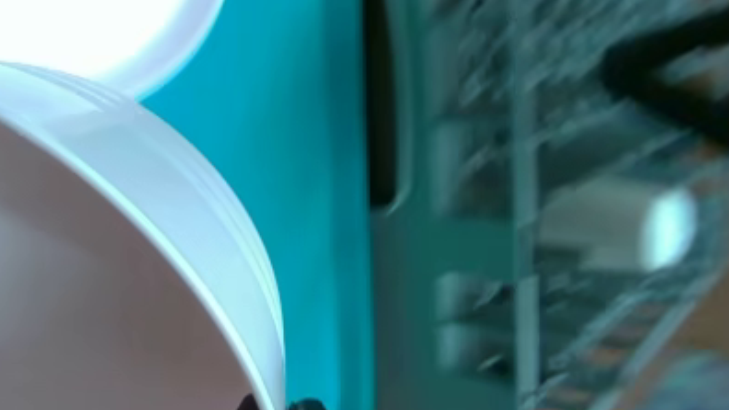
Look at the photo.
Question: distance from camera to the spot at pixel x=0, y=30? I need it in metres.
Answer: It's about 0.204 m away.

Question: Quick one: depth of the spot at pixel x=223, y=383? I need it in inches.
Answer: It's 5.3 in away.

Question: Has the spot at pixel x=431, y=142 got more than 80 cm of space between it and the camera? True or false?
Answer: false

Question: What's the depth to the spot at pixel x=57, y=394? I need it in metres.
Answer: Depth: 0.142 m.

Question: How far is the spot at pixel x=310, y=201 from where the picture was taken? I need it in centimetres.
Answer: Somewhere near 34.7 cm.

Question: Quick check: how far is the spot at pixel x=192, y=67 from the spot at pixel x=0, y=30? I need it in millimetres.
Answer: Looks like 89 mm.

